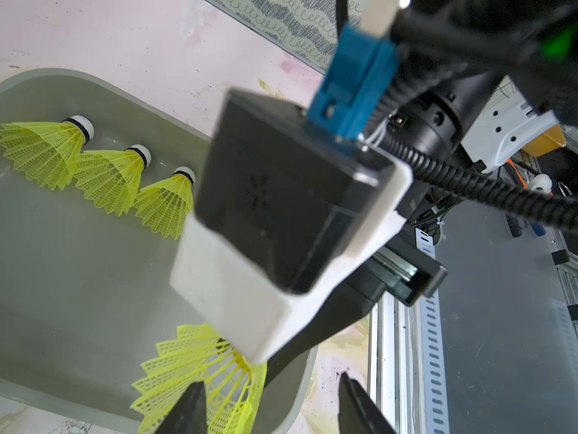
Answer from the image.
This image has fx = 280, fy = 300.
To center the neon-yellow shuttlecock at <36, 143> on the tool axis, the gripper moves 230 millimeters to the left and 45 millimeters up.
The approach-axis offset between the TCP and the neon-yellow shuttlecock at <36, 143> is 218 millimeters.
